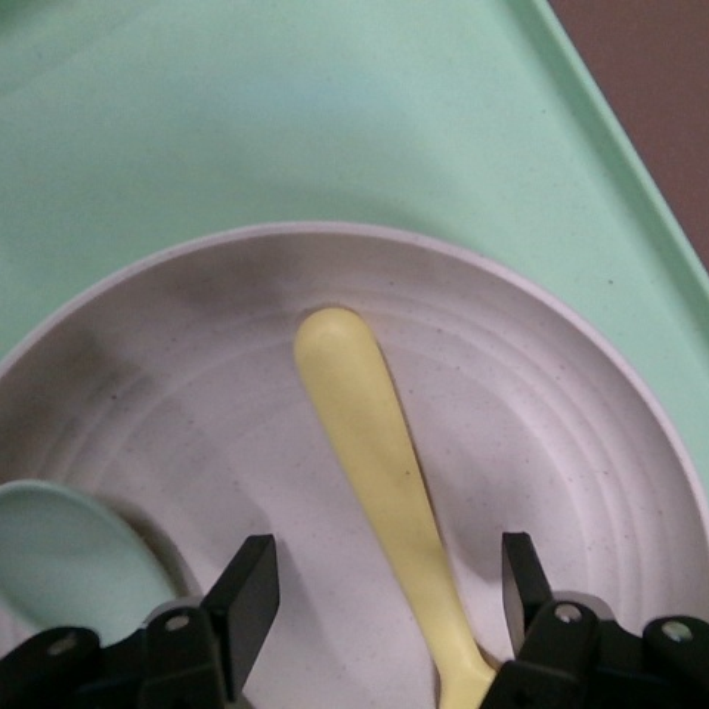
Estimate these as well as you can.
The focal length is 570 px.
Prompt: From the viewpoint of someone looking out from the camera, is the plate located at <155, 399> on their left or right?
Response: left

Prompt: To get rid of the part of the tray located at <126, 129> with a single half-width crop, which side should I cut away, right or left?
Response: left

